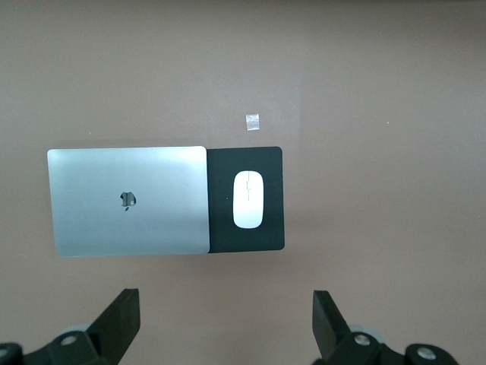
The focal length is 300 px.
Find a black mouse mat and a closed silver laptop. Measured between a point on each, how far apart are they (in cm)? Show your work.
Black mouse mat: at (269, 231), depth: about 58.9 cm
Closed silver laptop: at (129, 201), depth: about 56.5 cm
Offset across the image: about 27.9 cm
Depth offset = 58.9 - 56.5 = 2.4 cm
Straight-line distance = sqrt(offset across the image^2 + depth offset^2) = sqrt(27.9^2 + 2.4^2) = 28.0 cm
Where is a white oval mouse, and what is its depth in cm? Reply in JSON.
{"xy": [248, 199], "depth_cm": 58.1}
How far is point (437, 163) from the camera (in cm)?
58.6
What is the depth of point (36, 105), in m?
0.56
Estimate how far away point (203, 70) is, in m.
0.56
